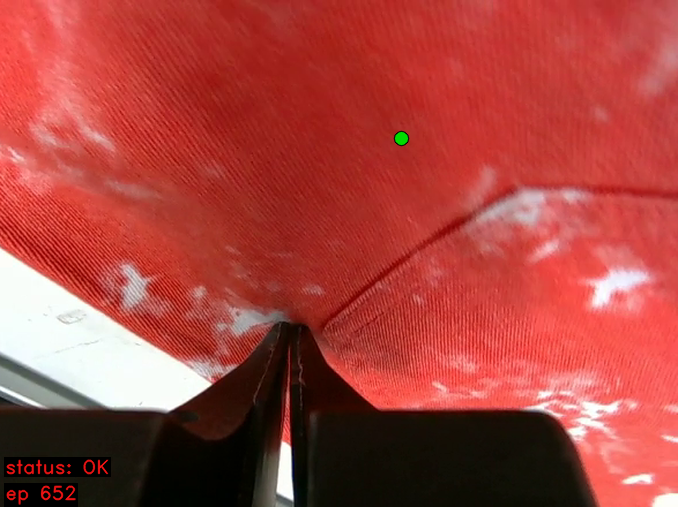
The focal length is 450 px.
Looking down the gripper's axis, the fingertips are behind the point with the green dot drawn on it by 0.008 m.
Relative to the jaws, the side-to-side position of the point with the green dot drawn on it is 0.027 m right.
